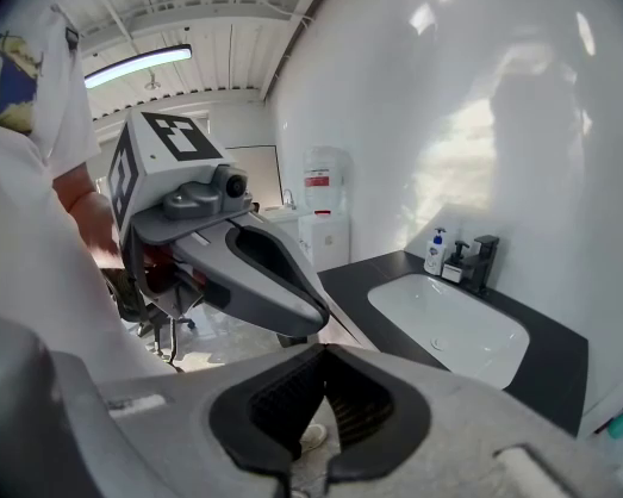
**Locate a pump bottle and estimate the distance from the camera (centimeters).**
<435, 254>, 54.0 cm

